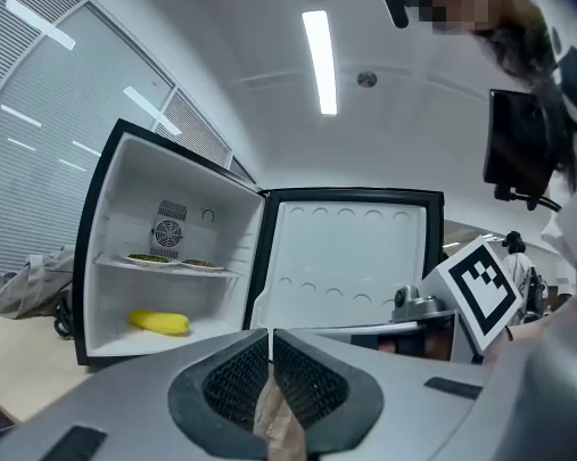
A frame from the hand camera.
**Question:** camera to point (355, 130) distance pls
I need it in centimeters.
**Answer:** I'd estimate 289.7 centimeters.

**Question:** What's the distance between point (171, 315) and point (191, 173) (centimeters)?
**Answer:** About 35.0 centimeters.

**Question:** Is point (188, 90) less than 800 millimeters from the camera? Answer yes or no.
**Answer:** no

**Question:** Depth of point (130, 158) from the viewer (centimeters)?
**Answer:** Depth: 26.6 centimeters.

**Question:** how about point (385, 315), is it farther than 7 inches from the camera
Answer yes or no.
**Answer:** yes

